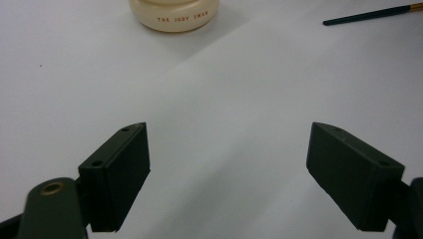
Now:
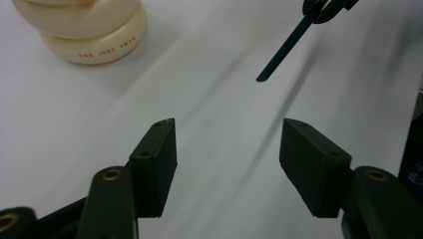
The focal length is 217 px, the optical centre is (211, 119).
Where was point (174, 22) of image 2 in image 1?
[242, 10]
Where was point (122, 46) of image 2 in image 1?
[195, 17]
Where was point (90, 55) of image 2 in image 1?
[167, 20]
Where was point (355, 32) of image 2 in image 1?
out of view
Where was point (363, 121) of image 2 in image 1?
out of view
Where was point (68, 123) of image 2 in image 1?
[135, 75]
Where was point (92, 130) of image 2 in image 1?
[155, 84]
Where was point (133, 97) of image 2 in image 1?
[196, 63]
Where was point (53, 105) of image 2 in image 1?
[125, 59]
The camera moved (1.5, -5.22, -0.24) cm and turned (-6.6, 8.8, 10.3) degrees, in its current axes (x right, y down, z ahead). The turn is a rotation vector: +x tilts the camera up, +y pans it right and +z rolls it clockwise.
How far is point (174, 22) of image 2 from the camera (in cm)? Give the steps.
Match in image 1: (242, 10)
Lens distortion: small
With the camera's turn undone = (242, 10) rotated by (6.6, -8.8, -10.3) degrees = (186, -24)
Disparity in y = -24 - 22 = -46 px
Pixels from centre = -24 - 119 = -143 px
Depth = (focal length × move down - pixels from centre × move ahead) / disparity = (217 × (-5.22) - (-143) × (-0.24)) / (-46) = (-1132.74 - 34.32) / (-46) = -1167.06 / (-46) = 25.4 cm
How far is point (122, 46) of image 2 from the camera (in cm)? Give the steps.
Match in image 1: (195, 17)
Lens distortion: small
With the camera's turn undone = (195, 17) rotated by (6.6, -8.8, -10.3) degrees = (136, -11)
Disparity in y = -11 - 46 = -57 px
Pixels from centre = -11 - 119 = -130 px
Depth = (focal length × move down - pixels from centre × move ahead) / disparity = (217 × (-5.22) - (-130) × (-0.24)) / (-57) = (-1132.74 - 31.2) / (-57) = -1163.94 / (-57) = 20.4 cm
